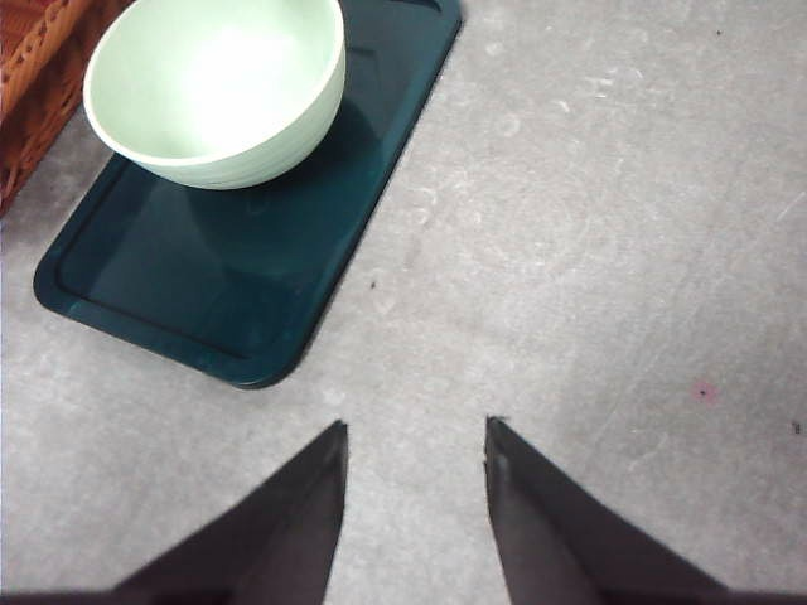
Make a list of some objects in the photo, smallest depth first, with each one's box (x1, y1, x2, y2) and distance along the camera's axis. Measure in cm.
- dark green tray: [34, 0, 460, 387]; 29.5 cm
- brown wicker basket: [0, 0, 132, 216]; 30.3 cm
- light green bowl: [83, 0, 345, 189]; 32.7 cm

